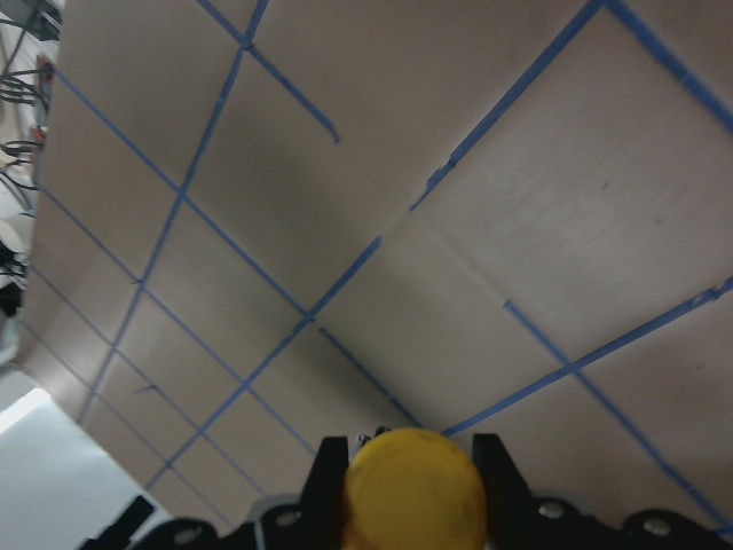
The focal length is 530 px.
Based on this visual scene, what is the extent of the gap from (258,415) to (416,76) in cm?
65.0

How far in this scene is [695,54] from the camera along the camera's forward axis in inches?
14.71

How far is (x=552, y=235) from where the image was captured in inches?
19.49

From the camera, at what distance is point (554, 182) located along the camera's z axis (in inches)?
18.45

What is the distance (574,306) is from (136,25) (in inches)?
22.26

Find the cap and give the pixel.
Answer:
[412, 496]

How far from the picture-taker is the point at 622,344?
518mm

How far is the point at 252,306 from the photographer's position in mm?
765

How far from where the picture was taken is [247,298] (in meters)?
0.762

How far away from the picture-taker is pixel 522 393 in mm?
610

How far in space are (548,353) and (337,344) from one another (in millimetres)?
280

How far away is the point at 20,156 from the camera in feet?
3.057

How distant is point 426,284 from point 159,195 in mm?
400

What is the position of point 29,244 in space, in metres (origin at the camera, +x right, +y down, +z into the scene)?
(-0.657, -0.059, 1.028)

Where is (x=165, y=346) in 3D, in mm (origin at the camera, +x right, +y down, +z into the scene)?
(-362, 127, 948)

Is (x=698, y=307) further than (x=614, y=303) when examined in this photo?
No

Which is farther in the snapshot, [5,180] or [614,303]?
[5,180]

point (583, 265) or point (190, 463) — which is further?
point (190, 463)
